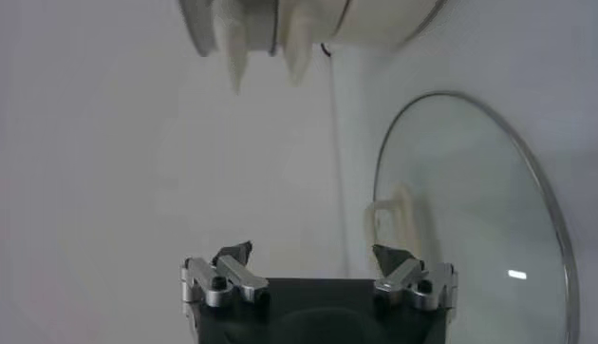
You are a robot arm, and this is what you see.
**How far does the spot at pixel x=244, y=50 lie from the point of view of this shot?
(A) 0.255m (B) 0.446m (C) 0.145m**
A

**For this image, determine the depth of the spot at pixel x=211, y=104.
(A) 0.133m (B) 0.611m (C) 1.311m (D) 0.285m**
B

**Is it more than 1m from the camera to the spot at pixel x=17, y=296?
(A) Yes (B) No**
B

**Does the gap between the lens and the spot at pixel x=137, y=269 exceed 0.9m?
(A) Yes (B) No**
B

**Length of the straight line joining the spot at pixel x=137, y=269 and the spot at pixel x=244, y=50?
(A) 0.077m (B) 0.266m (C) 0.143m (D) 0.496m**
D

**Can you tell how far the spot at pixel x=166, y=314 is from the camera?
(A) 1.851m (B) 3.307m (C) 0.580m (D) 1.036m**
C

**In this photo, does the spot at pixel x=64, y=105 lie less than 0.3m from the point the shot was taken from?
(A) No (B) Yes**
A

